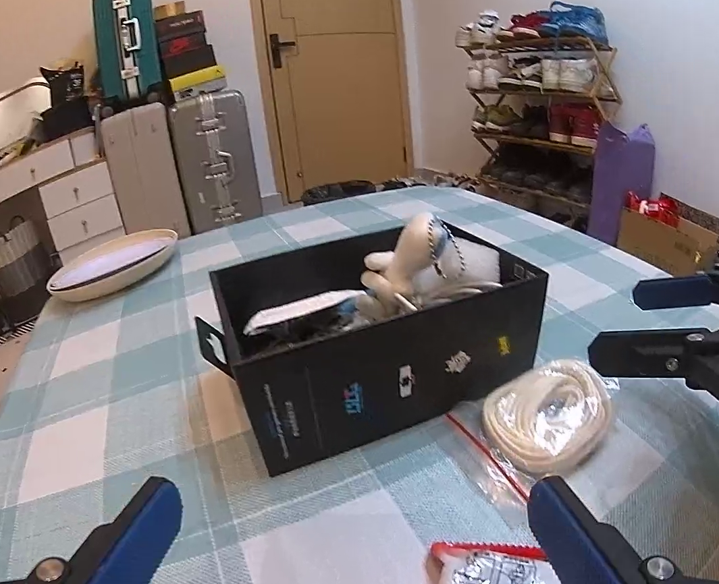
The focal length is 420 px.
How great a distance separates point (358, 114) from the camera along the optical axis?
2427mm

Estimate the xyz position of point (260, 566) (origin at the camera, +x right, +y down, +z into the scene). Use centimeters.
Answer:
(-4.5, 11.9, 15.0)

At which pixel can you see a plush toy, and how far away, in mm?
(413, 255), 248 mm

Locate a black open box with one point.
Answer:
[393,377]

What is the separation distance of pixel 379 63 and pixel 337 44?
0.989ft

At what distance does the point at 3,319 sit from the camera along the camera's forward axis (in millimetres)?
1494

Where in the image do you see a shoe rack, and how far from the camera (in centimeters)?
(541,107), 150.9 centimeters

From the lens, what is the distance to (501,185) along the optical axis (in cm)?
183.6

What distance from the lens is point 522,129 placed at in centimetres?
155.0

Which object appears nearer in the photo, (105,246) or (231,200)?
(105,246)

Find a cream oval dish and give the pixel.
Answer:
(116, 266)

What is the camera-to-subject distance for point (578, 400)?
0.20 meters

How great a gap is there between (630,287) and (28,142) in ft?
6.87

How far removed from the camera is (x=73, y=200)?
149.8cm

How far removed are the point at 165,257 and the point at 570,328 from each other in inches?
18.13

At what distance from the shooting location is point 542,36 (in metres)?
1.23

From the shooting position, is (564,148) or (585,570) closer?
(585,570)

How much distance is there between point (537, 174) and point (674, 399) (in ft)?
5.19

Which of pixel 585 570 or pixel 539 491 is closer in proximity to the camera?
pixel 585 570

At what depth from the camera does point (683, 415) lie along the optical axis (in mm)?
202

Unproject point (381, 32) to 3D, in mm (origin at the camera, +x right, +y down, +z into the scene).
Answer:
(140, -1649, 2244)
